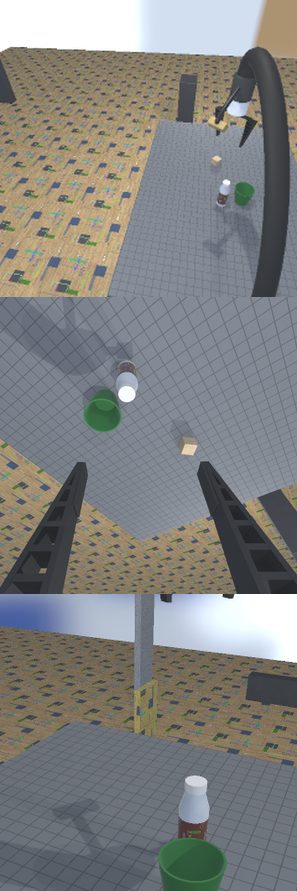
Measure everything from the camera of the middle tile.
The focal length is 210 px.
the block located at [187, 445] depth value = 57.2 cm
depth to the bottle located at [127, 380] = 37.1 cm
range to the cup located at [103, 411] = 51.5 cm
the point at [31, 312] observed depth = 38.4 cm
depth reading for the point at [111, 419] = 49.4 cm
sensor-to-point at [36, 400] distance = 49.1 cm
